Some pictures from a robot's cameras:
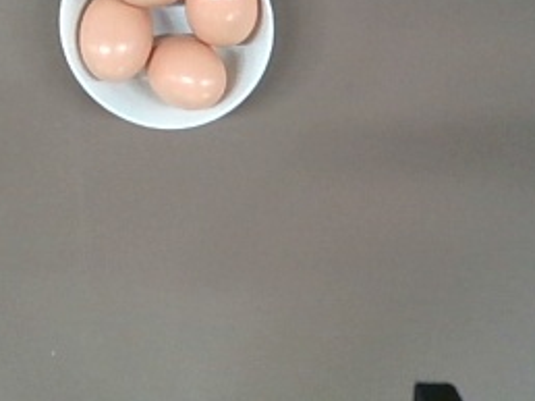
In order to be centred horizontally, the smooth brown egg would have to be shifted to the right.
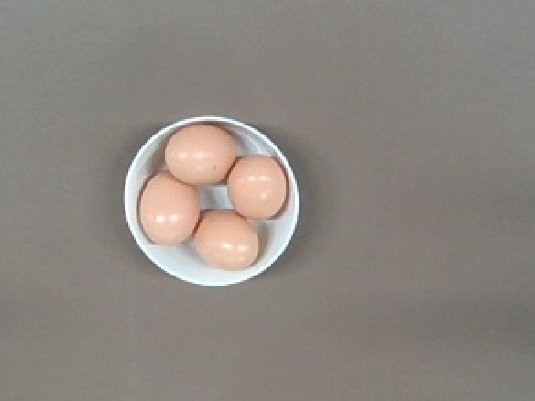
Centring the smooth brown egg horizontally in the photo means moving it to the right.
